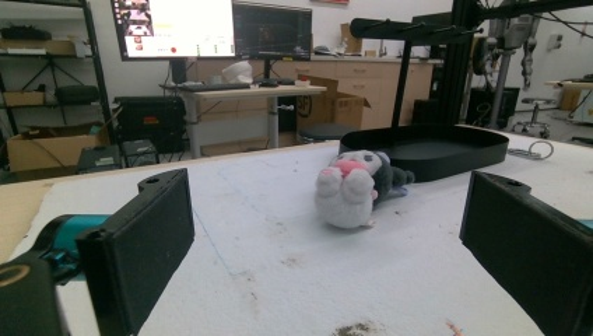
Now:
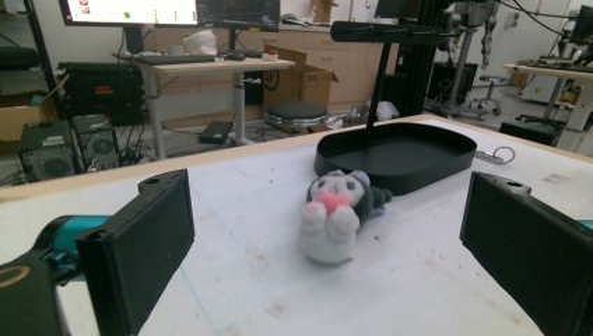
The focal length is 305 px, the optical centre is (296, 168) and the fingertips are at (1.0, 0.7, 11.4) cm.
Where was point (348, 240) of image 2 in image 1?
[364, 201]
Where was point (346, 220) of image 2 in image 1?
[360, 179]
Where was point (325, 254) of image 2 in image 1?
[340, 215]
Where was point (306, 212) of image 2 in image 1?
[322, 174]
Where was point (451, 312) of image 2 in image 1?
[472, 272]
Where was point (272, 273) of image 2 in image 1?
[289, 235]
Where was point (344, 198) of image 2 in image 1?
[361, 164]
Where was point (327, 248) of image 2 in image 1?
[342, 210]
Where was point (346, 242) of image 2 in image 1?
[361, 204]
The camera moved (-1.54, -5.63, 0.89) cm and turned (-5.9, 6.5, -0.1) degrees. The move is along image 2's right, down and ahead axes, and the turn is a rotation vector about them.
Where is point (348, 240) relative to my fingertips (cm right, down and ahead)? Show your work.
Match in image 1: (364, 201)
Lens distortion: small
Without the rotation = (364, 201) rotated by (5.9, -6.5, 0.1) degrees = (328, 169)
Shift in y = 169 - 240 = -71 px
Pixels from centre = 169 - 168 = 1 px
Depth = (focal length * move down - pixels from centre * move ahead) / shift = (305 * (-5.63) - 1 * 0.89) / (-71) = (-1717.15 - 0.89) / (-71) = -1718.04 / (-71) = 24.2 cm
Right of the camera = (x - centre x) * depth / focal length = (348 - 296) * 24.2 / 305 = 4.1 cm
Down from the camera = (y - centre y) * depth / focal length = (240 - 168) * 24.2 / 305 = 5.7 cm
From the fingertips = (right, down, depth) - fingertips = (4.1, 5.7, 24.2) - (1.0, 0.7, 11.4) = (3.1, 5.0, 12.8) cm
Between the fingers? no
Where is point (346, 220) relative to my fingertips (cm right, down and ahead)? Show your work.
Match in image 1: (360, 179)
Lens distortion: small
Without the rotation = (360, 179) rotated by (5.9, -6.5, 0.1) degrees = (325, 148)
Shift in y = 148 - 220 = -72 px
Pixels from centre = 148 - 168 = -20 px
Depth = (focal length * move down - pixels from centre * move ahead) / shift = (305 * (-5.63) - (-20) * 0.89) / (-72) = (-1717.15 - (-17.8)) / (-72) = -1699.35 / (-72) = 23.6 cm
Right of the camera = (x - centre x) * depth / focal length = (346 - 296) * 23.6 / 305 = 3.9 cm
Down from the camera = (y - centre y) * depth / focal length = (220 - 168) * 23.6 / 305 = 4.0 cm
From the fingertips = (right, down, depth) - fingertips = (3.9, 4.0, 23.6) - (1.0, 0.7, 11.4) = (2.9, 3.3, 12.2) cm
Between the fingers? no
